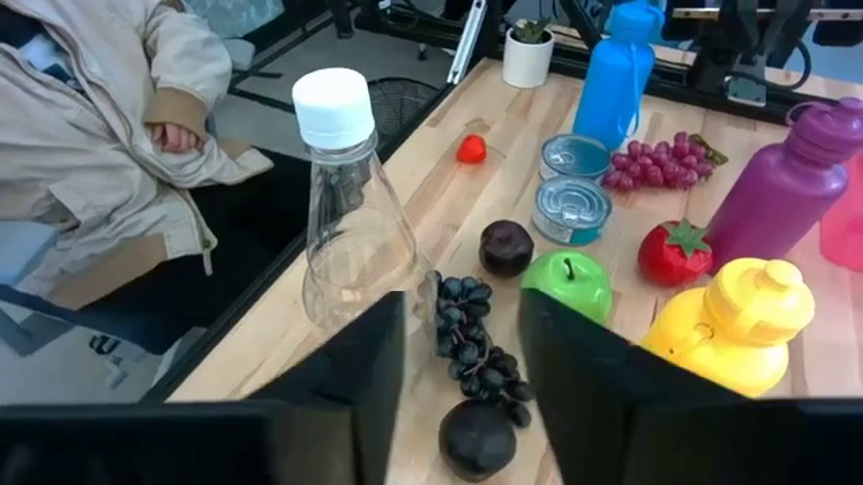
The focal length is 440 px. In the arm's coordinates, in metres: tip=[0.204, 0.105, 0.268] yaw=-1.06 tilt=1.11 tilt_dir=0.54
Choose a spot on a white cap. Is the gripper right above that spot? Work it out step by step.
White cap: at (331, 92)
Going straight down, the gripper lands: below the image
Error right in the image ≈ -0.049 m
Error up in the image ≈ 0.097 m
Image right, in the arm's axes = (cos(yaw), sin(yaw)) = (cos(-1.06), sin(-1.06)) = (0.489, -0.872)
Image up, in the arm's axes = (-sin(yaw), cos(yaw)) = (0.872, 0.489)
Move = error right × image right + error up × image up = -0.049 × (0.489, -0.872) + 0.097 × (0.872, 0.489) = (0.061, 0.090) m
Goal = tip + move = (0.204, 0.105) + (0.061, 0.090) = (0.265, 0.195) m
Length of the move = √(0.061² + 0.090²) = 0.109 m
Lined up (within 0.02 m)? 0.109 ≥ 0.02, so no
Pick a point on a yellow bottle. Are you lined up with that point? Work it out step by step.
Yellow bottle: at (726, 325)
Going straight down, the gripper lands: below the image
Error right in the image ≈ 0.146 m
Error up in the image ≈ 0.068 m
Image right, in the arm's axes = (cos(yaw), sin(yaw)) = (cos(-1.06), sin(-1.06)) = (0.489, -0.872)
Image up, in the arm's axes = (-sin(yaw), cos(yaw)) = (0.872, 0.489)
Move = error right × image right + error up × image up = 0.146 × (0.489, -0.872) + 0.068 × (0.872, 0.489) = (0.131, -0.094) m
Goal = tip + move = (0.204, 0.105) + (0.131, -0.094) = (0.335, 0.011) m
Length of the move = √(0.131² + (-0.094)²) = 0.161 m
Lined up (within 0.02 m)? 0.161 ≥ 0.02, so no
